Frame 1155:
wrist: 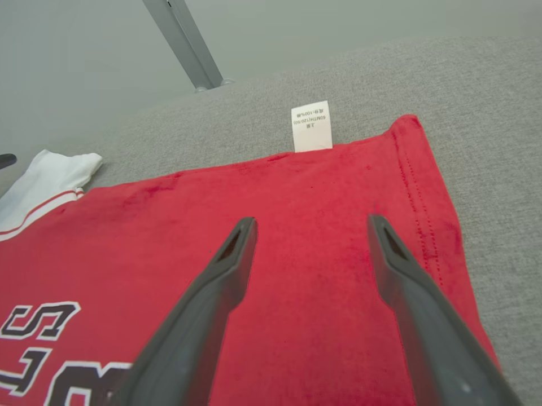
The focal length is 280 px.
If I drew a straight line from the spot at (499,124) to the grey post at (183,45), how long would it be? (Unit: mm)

599

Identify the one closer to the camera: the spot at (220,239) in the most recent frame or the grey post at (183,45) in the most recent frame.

spot at (220,239) in the most recent frame

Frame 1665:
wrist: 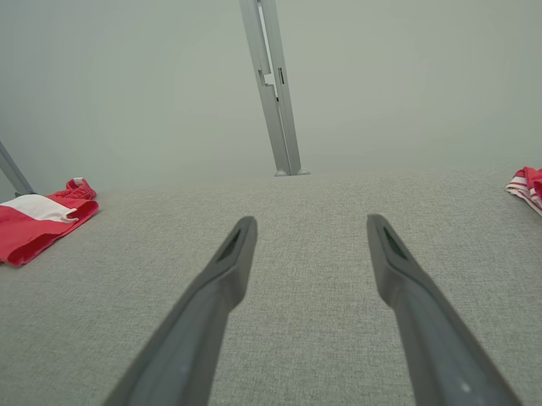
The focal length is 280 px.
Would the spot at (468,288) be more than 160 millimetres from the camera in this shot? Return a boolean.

True

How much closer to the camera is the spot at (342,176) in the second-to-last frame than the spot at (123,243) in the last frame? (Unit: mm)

193

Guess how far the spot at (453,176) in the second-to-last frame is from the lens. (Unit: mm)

151

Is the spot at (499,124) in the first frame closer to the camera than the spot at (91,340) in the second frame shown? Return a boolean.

True

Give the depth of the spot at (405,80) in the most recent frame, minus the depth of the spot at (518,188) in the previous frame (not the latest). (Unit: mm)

452

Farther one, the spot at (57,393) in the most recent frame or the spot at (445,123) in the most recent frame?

spot at (445,123) in the most recent frame

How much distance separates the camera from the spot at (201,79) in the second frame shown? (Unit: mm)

716

